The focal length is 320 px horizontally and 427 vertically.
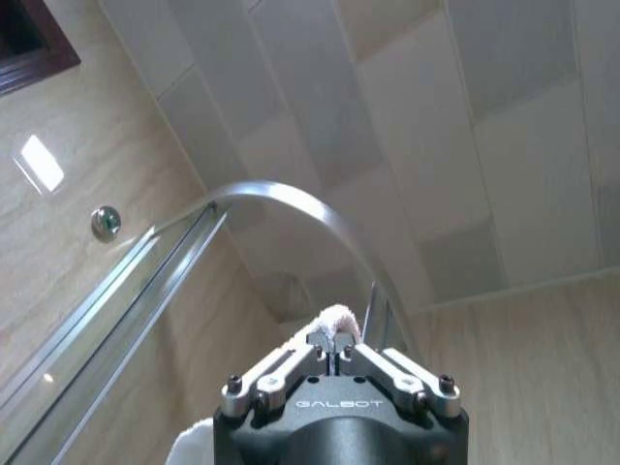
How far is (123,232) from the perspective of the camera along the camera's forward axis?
1.214 metres

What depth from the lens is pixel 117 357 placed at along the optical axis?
27.97 inches

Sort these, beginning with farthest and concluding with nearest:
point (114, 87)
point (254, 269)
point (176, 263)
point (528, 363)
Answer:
point (254, 269) > point (114, 87) > point (528, 363) > point (176, 263)

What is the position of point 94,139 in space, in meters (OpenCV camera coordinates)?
(-0.834, -0.285, 1.196)

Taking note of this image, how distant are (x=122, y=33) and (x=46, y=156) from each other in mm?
536

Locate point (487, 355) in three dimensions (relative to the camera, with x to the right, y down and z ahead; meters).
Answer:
(0.653, 0.327, 1.190)

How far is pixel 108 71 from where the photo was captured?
129.3cm

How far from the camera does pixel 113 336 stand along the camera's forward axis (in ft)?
2.451

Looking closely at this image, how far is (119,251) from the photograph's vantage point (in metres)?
1.188

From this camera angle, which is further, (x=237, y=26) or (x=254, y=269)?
(x=254, y=269)

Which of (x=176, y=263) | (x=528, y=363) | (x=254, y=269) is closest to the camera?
(x=176, y=263)

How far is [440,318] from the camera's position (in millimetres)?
1419

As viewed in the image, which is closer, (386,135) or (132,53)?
(386,135)

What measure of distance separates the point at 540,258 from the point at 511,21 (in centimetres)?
66.6

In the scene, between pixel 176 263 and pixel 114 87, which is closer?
pixel 176 263

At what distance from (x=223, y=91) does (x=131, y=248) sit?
594 millimetres

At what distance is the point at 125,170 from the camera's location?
1273mm

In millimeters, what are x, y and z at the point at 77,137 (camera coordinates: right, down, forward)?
(-864, -278, 1148)

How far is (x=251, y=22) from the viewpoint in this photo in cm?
116.0

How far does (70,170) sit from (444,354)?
1.498m

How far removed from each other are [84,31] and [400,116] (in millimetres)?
1257

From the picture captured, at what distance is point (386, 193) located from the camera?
4.225 ft

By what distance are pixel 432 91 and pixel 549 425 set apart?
86.2 cm
